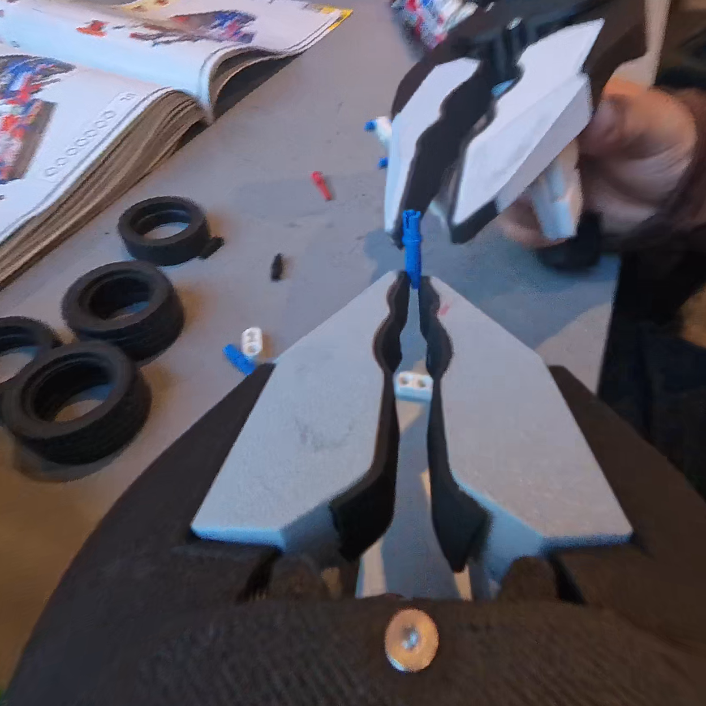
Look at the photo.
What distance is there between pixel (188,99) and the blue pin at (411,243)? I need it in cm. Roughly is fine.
Approx. 26 centimeters.
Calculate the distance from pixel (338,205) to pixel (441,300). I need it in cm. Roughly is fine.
Approx. 19 centimeters.
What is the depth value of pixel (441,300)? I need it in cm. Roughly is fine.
Approx. 11 centimeters.
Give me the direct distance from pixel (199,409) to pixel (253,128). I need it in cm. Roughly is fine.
Approx. 23 centimeters.
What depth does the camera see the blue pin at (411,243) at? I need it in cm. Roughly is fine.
Approx. 13 centimeters.
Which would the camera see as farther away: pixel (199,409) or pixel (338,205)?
Pixel (338,205).
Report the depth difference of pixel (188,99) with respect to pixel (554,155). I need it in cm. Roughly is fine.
Approx. 18 centimeters.
